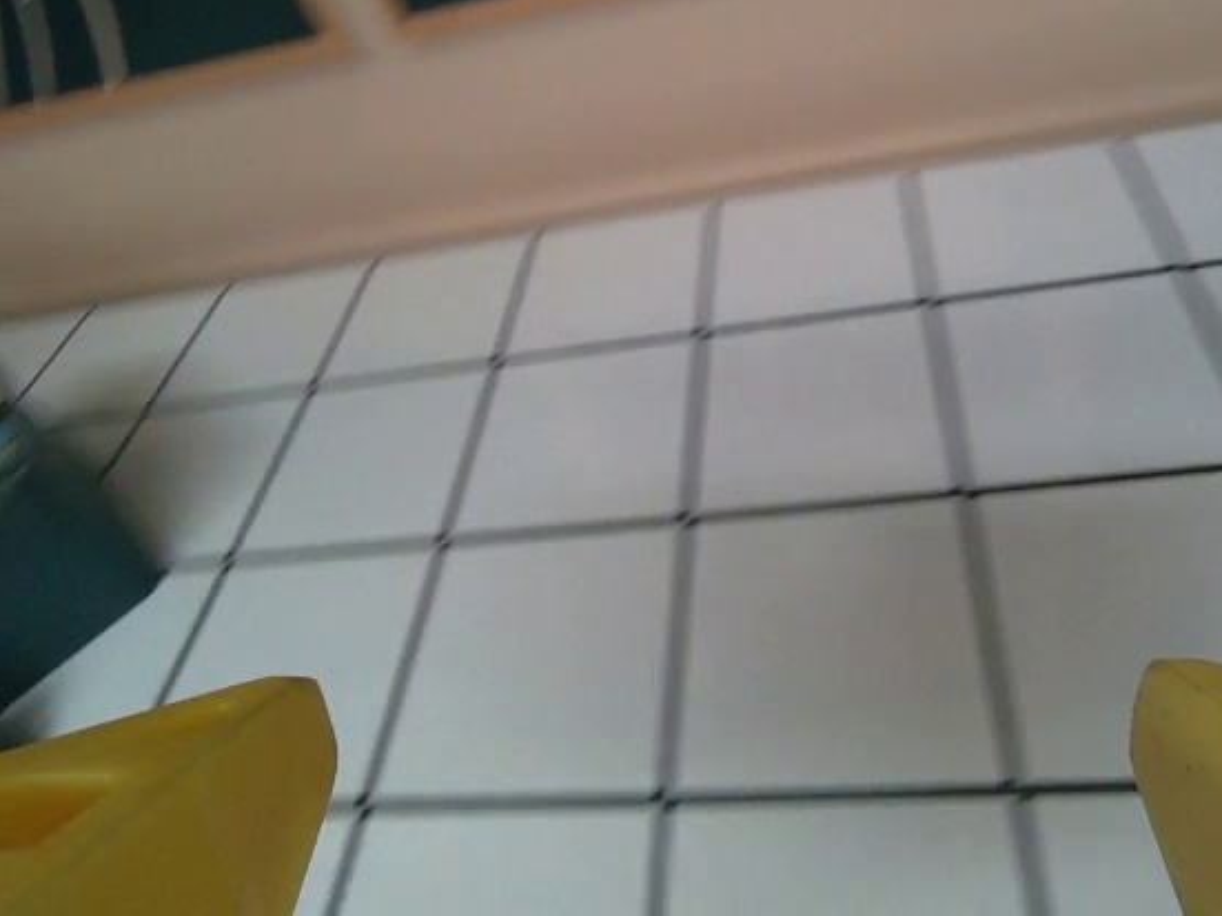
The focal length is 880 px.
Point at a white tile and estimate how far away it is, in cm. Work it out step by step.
Location: (832, 655)
Edge pixels: (691, 650), (975, 642)
Span in pixels = √((975 − 691)² + (650 − 642)²) = 284 px
True span ≈ 9.0 cm
Depth = focal length × true span / span in pixels = 880 × 9.0 / 284 = 27.9 cm
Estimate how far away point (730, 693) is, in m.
0.275
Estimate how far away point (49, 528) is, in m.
0.327
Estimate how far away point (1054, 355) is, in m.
0.337
